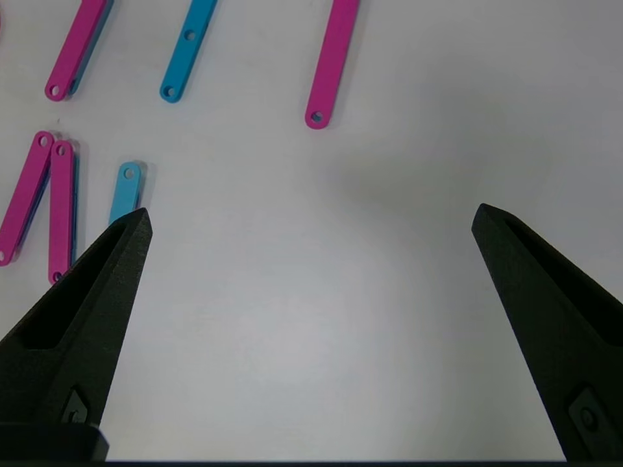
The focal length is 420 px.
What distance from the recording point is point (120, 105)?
1.186 feet

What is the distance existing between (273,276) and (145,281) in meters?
0.113

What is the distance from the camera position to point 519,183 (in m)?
0.328

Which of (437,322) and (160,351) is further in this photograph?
(160,351)

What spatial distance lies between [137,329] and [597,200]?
0.376 metres

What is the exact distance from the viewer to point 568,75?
327mm

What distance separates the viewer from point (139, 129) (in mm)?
359

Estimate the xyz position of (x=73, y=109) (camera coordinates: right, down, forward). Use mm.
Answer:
(-215, -112, 366)

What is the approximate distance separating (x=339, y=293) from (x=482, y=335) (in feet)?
0.364

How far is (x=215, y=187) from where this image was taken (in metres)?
0.350

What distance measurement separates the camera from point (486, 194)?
33.0 cm

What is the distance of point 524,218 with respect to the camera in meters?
0.326

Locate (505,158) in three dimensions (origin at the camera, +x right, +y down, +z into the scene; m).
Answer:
(0.145, -0.056, 0.329)

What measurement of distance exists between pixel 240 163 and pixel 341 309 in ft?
0.474

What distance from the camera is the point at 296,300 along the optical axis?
0.340 m

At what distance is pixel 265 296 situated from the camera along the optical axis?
34.3 centimetres

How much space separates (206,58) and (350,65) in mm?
122

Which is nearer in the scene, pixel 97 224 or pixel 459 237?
pixel 459 237

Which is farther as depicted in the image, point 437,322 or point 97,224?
point 97,224

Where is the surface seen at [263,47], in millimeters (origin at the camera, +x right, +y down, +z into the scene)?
(-41, -155, 350)
